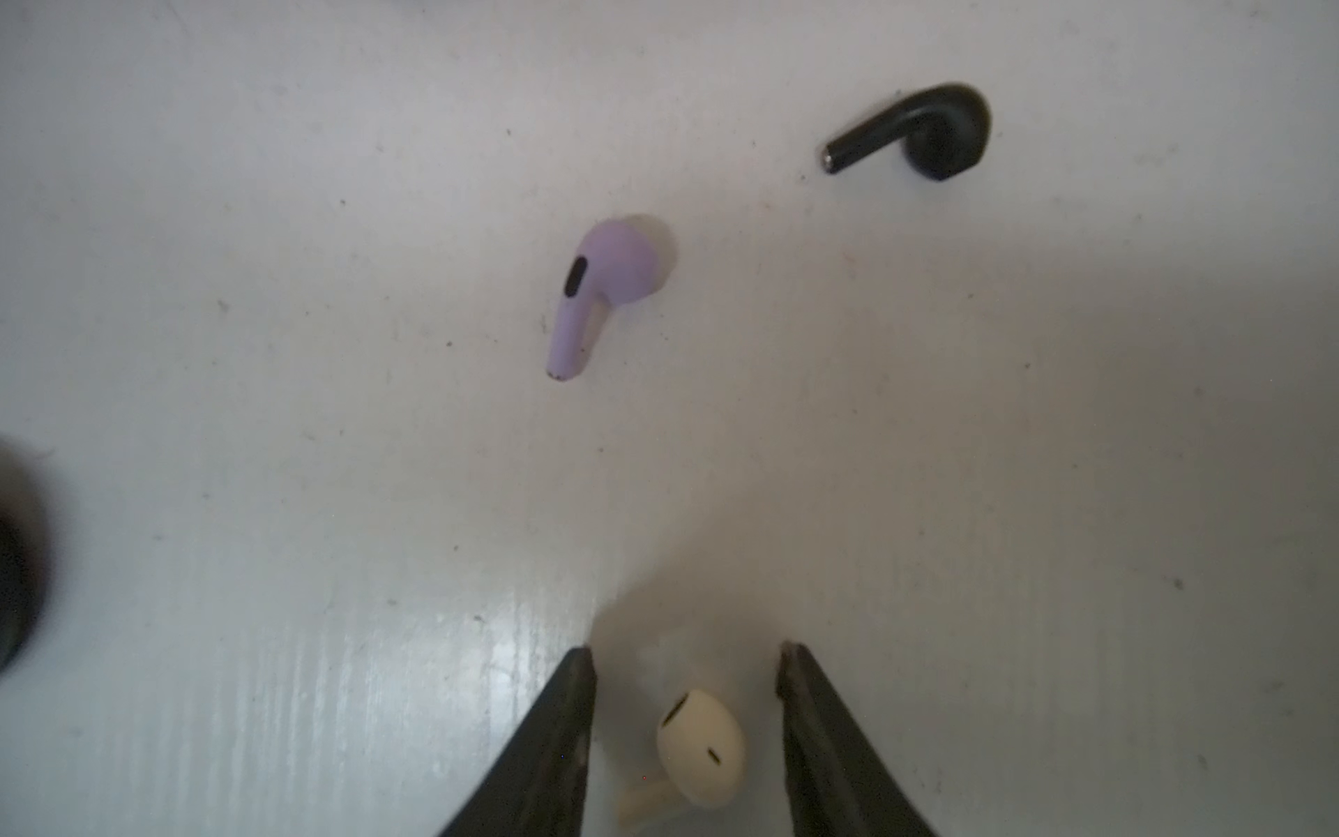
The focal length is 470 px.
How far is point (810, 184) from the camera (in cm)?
10.4
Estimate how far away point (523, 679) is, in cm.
9.6
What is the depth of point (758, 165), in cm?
10.4
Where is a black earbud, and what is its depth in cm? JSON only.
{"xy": [941, 117], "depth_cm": 9.5}
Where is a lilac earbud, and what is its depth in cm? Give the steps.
Position in the image: (616, 263)
Edge pixels: (552, 335), (644, 236)
Apparent size = sqrt((644 - 552)^2 + (335 - 236)^2) = 135 px
True size ≈ 2.6 cm
Distance from the camera = focal length * true size / apparent size = 470 * 2.6 / 135 = 9.1 cm
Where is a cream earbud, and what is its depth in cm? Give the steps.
Position in the image: (699, 736)
Edge pixels: (660, 759), (733, 797)
Apparent size = sqrt((733 - 660)^2 + (797 - 759)^2) = 82 px
True size ≈ 1.5 cm
Distance from the camera = focal length * true size / apparent size = 470 * 1.5 / 82 = 8.6 cm
